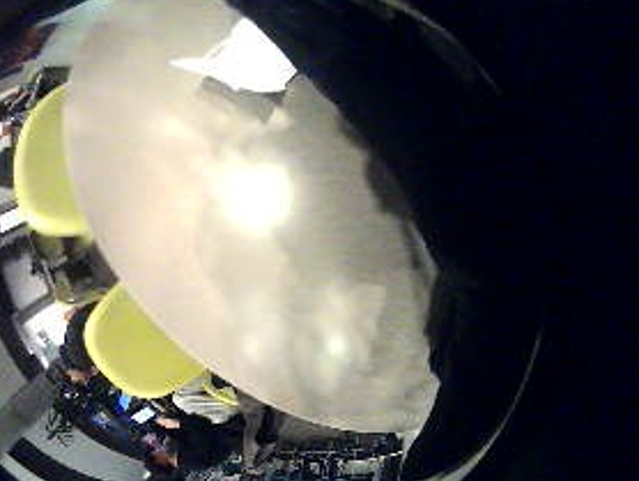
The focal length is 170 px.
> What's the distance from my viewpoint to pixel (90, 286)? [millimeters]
916
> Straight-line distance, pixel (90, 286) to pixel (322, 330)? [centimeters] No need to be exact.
341
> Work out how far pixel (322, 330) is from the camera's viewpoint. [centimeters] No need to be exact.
8
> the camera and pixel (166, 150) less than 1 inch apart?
No.
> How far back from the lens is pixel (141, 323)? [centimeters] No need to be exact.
31
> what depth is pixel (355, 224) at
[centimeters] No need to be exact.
6
